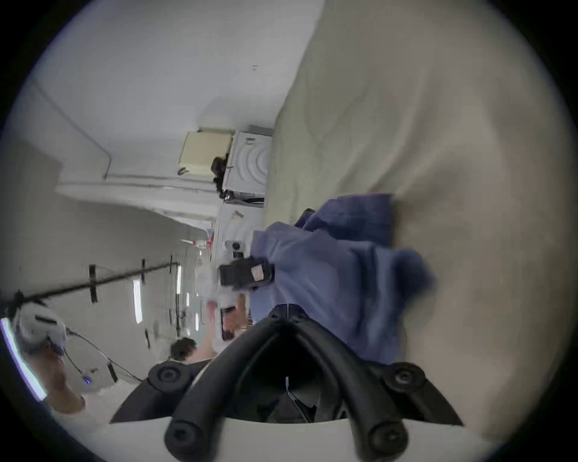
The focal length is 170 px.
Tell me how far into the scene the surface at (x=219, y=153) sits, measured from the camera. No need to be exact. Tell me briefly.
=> Depth: 4 feet.
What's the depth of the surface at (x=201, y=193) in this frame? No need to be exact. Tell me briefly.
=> Roughly 6 feet from the viewpoint.
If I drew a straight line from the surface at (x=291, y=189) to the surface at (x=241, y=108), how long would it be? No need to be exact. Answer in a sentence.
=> That's roughly 4 feet.
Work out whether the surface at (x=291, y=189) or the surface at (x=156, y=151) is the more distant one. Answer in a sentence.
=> The surface at (x=156, y=151) is farther.
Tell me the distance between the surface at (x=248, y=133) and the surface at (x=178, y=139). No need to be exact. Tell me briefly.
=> Close to 3 feet.
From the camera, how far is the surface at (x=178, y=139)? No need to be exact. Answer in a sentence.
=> The depth is 5 feet.
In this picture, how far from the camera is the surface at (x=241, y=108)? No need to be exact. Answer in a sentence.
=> It's roughly 4 feet from the lens.
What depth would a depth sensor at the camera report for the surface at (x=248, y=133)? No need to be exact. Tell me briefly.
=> Maybe 4 feet.
